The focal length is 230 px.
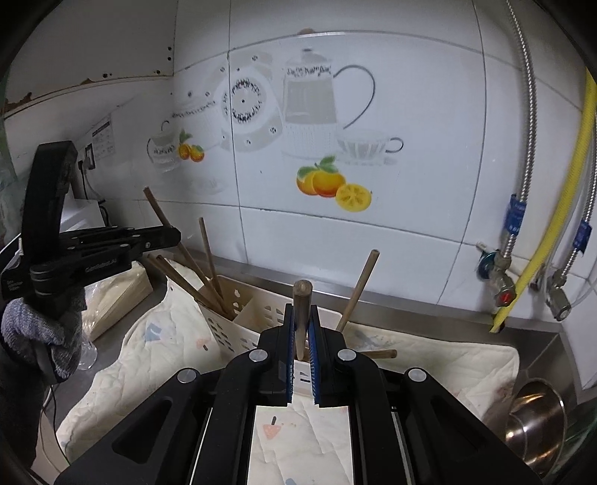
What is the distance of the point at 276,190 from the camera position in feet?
1.025

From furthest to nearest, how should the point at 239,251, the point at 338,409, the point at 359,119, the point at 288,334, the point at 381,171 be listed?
the point at 239,251, the point at 338,409, the point at 381,171, the point at 359,119, the point at 288,334

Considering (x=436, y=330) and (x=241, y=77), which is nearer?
(x=241, y=77)

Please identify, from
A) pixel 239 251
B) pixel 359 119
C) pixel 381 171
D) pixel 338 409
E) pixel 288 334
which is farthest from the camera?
pixel 239 251

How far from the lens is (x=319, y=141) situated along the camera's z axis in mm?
254

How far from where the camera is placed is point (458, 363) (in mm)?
281

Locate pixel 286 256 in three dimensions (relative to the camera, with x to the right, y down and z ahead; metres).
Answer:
(-0.019, 0.004, 0.367)

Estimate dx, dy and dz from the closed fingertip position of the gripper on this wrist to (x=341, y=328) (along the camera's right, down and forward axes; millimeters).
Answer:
(43, 40, 94)

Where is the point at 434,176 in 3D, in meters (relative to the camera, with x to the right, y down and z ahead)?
(0.159, -0.090, 0.221)

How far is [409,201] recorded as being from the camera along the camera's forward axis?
0.250 metres

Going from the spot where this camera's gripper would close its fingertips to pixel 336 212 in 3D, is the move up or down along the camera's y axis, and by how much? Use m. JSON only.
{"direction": "up", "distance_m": 0.091}

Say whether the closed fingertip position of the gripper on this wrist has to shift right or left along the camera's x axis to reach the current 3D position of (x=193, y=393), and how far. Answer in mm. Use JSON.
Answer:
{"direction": "left", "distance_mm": 32}

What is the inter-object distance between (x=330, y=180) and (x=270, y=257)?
0.167 m

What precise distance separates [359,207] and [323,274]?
123mm

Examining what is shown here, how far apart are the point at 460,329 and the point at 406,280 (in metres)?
0.128

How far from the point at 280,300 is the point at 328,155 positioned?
194mm

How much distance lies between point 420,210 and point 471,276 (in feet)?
0.428

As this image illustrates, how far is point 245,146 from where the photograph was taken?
0.292 m

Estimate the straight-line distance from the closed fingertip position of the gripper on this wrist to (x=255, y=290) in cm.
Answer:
19.0

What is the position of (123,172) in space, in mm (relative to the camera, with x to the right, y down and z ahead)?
(-442, -206, 430)

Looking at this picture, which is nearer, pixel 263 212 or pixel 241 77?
pixel 241 77

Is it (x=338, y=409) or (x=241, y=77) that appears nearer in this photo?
(x=241, y=77)

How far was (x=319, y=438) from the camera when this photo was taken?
239mm

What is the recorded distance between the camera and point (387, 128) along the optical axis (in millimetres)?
216

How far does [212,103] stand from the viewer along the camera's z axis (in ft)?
0.886

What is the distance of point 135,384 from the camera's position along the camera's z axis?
0.924 feet

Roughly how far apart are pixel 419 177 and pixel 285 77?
20.3cm
